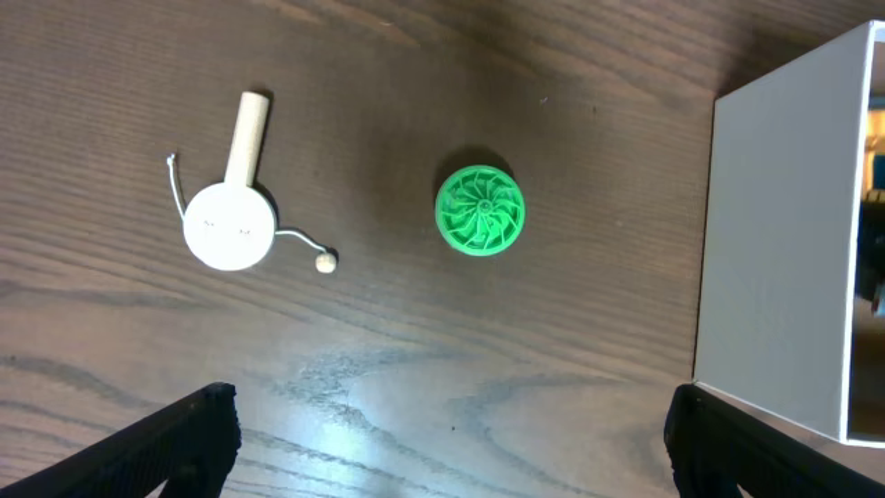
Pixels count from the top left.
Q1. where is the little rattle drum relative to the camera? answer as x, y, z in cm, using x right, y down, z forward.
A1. -12.5, -1.9, 25.7

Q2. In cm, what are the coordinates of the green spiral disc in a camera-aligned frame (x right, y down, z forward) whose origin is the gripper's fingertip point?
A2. 2.0, -5.9, 15.6

